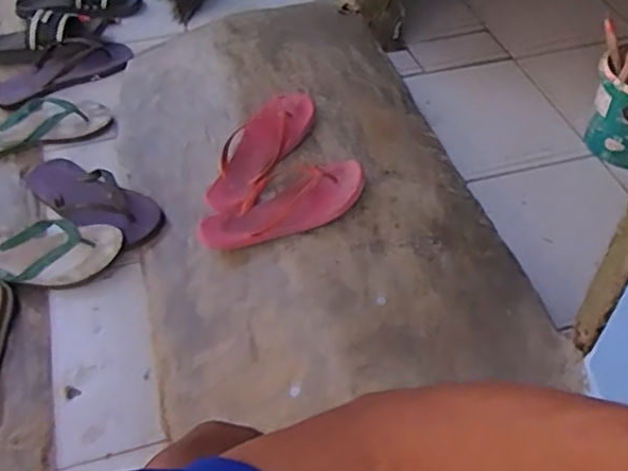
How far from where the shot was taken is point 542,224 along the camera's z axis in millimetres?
1106

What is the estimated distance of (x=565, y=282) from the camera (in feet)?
3.338

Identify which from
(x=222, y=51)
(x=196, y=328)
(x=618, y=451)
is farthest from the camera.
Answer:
(x=222, y=51)

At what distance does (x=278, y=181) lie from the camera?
1034 mm

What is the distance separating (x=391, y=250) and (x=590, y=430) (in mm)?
692

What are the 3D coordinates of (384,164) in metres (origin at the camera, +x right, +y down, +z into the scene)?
(0.109, -0.109, 1.049)

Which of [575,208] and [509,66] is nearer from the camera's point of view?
[575,208]

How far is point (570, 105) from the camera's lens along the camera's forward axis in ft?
4.321

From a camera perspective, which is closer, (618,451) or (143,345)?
(618,451)

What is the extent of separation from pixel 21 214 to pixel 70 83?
1.096 feet

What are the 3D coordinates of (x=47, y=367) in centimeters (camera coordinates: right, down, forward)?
(-36.4, 18.0, 94.9)

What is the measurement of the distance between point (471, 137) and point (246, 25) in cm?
48.2

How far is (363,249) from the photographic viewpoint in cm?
94.5

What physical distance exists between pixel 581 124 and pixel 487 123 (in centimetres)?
17.6

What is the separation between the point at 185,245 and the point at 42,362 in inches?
10.11

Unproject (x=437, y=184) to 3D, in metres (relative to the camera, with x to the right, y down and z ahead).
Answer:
(0.186, -0.078, 1.025)

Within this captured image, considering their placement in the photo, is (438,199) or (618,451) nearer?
(618,451)

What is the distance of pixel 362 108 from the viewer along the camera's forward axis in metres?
1.142

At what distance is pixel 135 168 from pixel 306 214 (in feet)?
1.205

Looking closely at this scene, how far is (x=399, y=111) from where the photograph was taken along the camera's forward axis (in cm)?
114.1

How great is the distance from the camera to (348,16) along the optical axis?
133.4cm

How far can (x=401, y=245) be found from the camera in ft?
3.103

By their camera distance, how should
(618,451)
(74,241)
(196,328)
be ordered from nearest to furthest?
1. (618,451)
2. (196,328)
3. (74,241)
